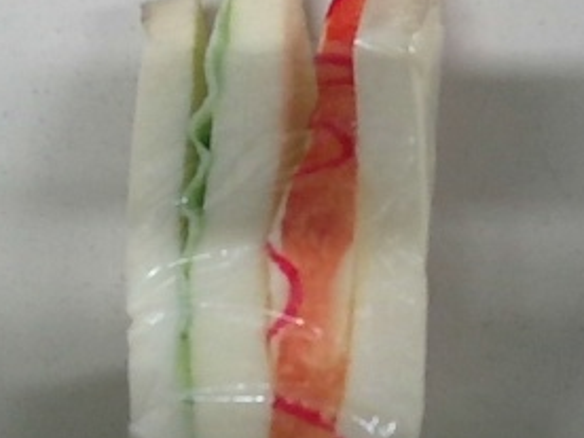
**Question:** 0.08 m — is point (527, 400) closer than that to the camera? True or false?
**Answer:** false

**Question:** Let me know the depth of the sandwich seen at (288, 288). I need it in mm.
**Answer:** about 114 mm

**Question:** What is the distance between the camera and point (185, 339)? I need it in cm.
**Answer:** about 11.4 cm

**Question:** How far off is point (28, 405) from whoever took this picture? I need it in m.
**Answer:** about 0.196 m

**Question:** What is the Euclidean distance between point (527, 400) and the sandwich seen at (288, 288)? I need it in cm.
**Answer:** about 10.1 cm

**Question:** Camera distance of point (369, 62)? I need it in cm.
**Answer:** about 12.6 cm

